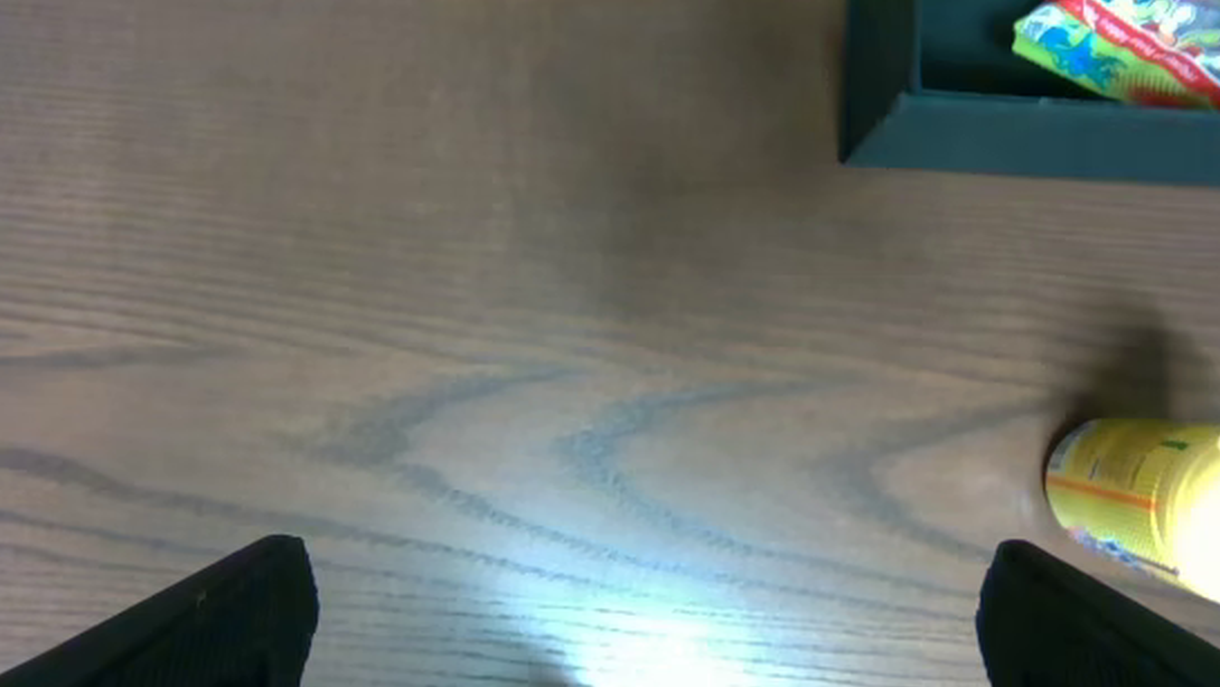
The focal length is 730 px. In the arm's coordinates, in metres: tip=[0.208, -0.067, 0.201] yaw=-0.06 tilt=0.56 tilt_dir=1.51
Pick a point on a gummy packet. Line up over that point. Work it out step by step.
Gummy packet: at (1176, 27)
Where the gripper would land: (637, 452)
Gap right in the picture: about 0.198 m
Gap up in the picture: about 0.162 m
Picture right, in the arm's axes = (cos(yaw), sin(yaw)) = (cos(-0.06), sin(-0.06)) = (0.998, -0.060)
Picture up, in the arm's axes = (-sin(yaw), cos(yaw)) = (0.060, 0.998)
Move = gap right * picture right + gap up * picture up = 0.198 * (0.998, -0.060) + 0.162 * (0.060, 0.998) = (0.207, 0.150) m
Target = tip + move = (0.208, -0.067) + (0.207, 0.150) = (0.415, 0.083) m
Length of the move = sqrt(0.207^2 + 0.150^2) = 0.256 m
Already lined up (within 0.02 m)? 0.256 >= 0.02, so no
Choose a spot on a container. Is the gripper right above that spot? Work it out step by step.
Container: at (1209, 502)
Where the gripper would land: (637, 452)
Gap right in the picture: about 0.170 m
Gap up in the picture: about -0.006 m
Picture right, in the arm's axes = (cos(yaw), sin(yaw)) = (cos(-0.06), sin(-0.06)) = (0.998, -0.060)
Picture up, in the arm's axes = (-sin(yaw), cos(yaw)) = (0.060, 0.998)
Move = gap right * picture right + gap up * picture up = 0.170 * (0.998, -0.060) + (-0.006) * (0.060, 0.998) = (0.169, -0.016) m
Target = tip + move = (0.208, -0.067) + (0.169, -0.016) = (0.377, -0.083) m
Length of the move = sqrt(0.169^2 + (-0.016)^2) = 0.170 m
Lined up (within 0.02 m)? 0.170 >= 0.02, so no
